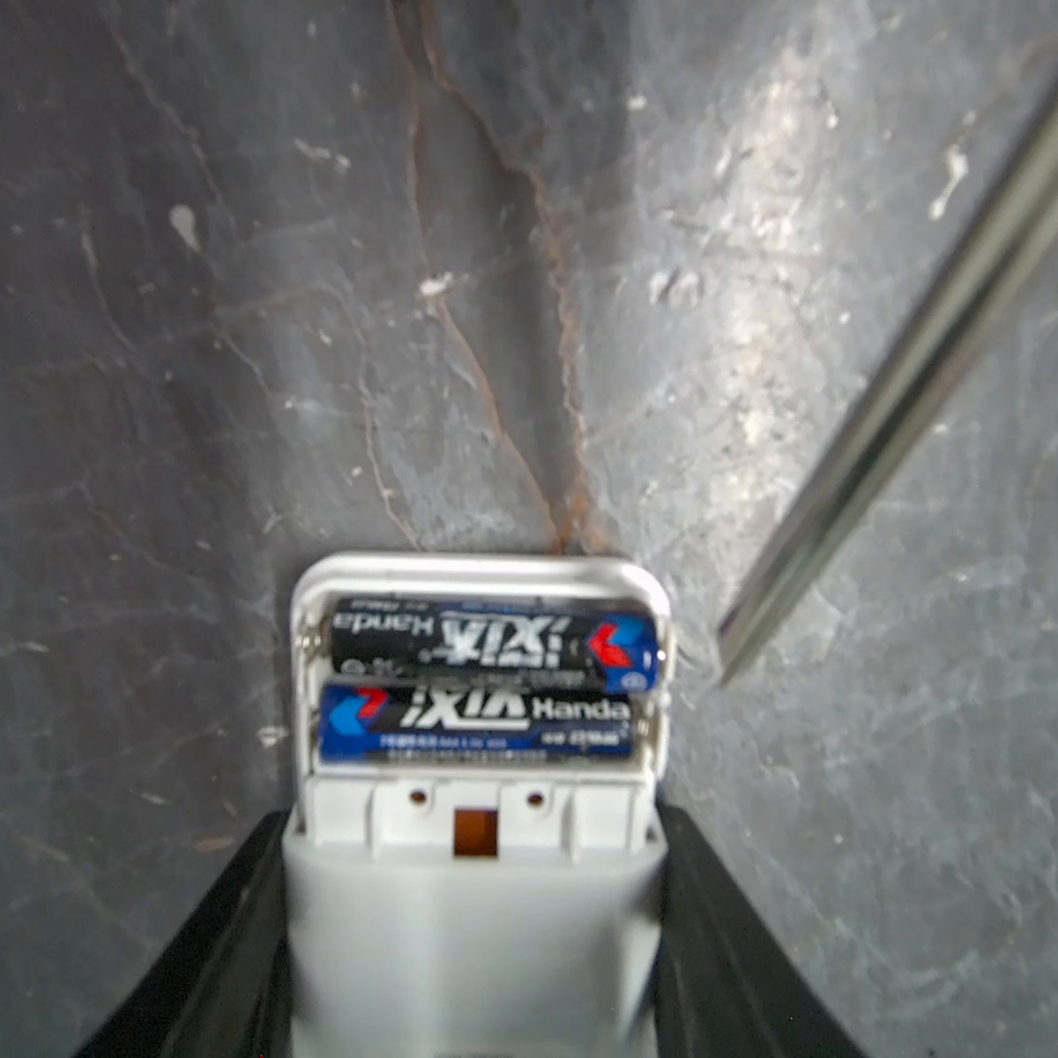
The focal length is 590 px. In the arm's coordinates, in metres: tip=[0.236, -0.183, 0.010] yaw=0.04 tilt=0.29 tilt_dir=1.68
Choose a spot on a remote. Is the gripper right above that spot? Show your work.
Remote: pixel (478, 924)
Where the gripper would land: (466, 853)
Error right in the image ≈ 0.002 m
Error up in the image ≈ 0.003 m
Image right, in the arm's axes = (cos(yaw), sin(yaw)) = (cos(0.04), sin(0.04)) = (0.999, 0.040)
Image up, in the arm's axes = (-sin(yaw), cos(yaw)) = (-0.040, 0.999)
Move = error right × image right + error up × image up = 0.002 × (0.999, 0.040) + 0.003 × (-0.040, 0.999) = (0.002, 0.003) m
Goal = tip + move = (0.236, -0.183) + (0.002, 0.003) = (0.238, -0.180) m
Length of the move = √(0.002² + 0.003²) = 0.004 m
Lined up (within 0.02 m)? 0.004 < 0.02, so yes
